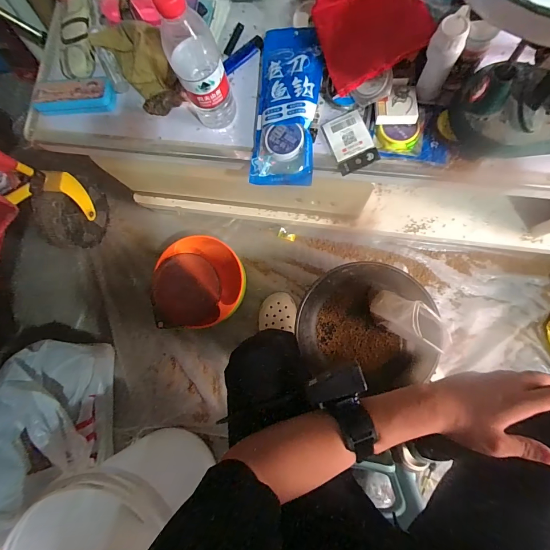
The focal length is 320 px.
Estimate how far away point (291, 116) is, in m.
0.489
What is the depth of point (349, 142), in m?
0.488
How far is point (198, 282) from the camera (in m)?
0.840
